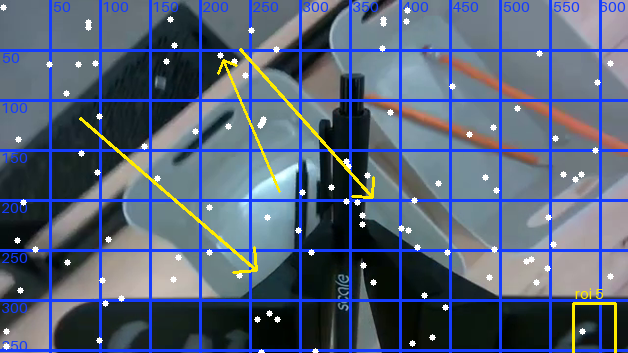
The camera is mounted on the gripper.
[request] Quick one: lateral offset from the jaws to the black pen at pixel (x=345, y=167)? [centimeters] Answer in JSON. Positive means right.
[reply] {"right_cm": -0.2}
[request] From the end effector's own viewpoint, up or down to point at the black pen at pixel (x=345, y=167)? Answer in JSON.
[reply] {"value": "up"}
